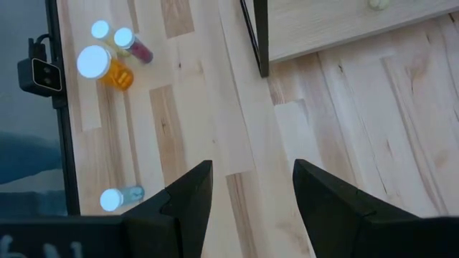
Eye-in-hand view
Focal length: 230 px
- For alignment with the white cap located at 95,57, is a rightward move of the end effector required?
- nope
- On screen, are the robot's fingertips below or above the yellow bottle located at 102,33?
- below
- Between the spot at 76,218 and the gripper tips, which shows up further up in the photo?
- the gripper tips
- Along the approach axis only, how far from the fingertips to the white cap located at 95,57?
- 221 mm
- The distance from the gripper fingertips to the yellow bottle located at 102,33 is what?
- 312 mm
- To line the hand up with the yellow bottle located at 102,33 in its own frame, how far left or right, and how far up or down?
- 188 mm to the left / 67 mm up
